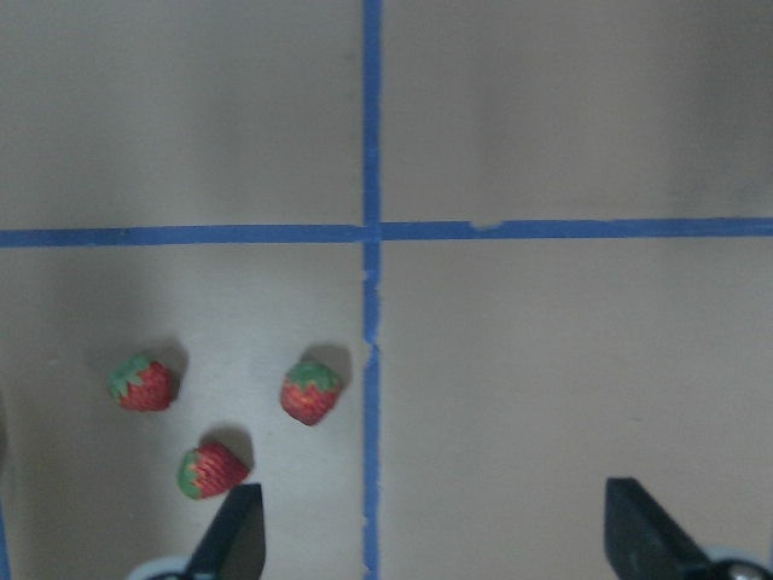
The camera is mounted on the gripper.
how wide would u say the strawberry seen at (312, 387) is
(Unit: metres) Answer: Approximately 0.030 metres.
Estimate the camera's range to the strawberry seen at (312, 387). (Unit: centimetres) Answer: Maybe 29.5 centimetres.
